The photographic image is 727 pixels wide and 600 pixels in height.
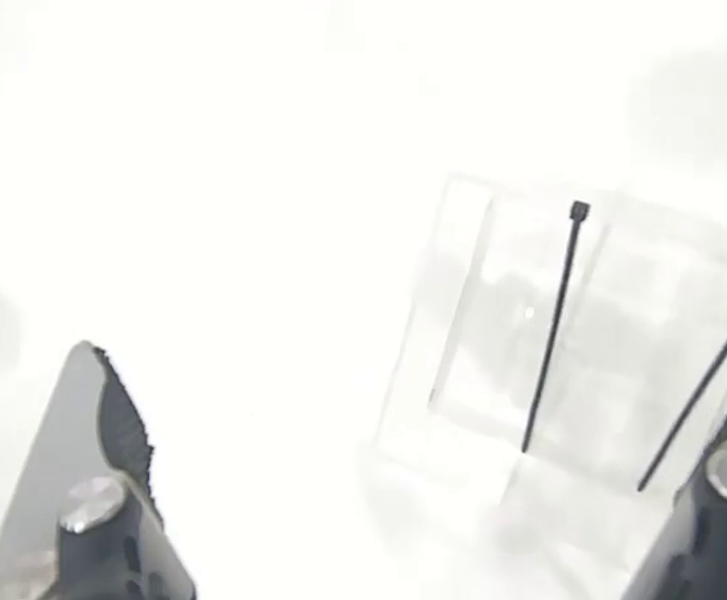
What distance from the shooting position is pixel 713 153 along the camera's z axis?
0.170m

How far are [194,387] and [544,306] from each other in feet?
0.525

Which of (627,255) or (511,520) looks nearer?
(627,255)

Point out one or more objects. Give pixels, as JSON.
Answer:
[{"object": "clear holder", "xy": [628, 244]}]

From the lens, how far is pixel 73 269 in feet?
0.985

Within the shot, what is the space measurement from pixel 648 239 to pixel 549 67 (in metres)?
0.064

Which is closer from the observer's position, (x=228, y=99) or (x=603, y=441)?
(x=603, y=441)

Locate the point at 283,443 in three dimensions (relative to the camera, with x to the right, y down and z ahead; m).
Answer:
(-0.030, 0.061, 0.257)

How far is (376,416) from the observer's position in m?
0.234

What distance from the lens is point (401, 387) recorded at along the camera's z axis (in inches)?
8.98

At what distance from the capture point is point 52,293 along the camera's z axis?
30.9cm

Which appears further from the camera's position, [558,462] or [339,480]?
[339,480]

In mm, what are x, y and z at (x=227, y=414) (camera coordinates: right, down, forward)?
(-55, 51, 269)

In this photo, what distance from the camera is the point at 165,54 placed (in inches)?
10.11

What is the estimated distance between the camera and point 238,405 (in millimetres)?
265

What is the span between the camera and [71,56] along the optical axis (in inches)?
11.06

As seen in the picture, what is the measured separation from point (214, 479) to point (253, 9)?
0.198m

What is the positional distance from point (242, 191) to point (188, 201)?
2.9cm
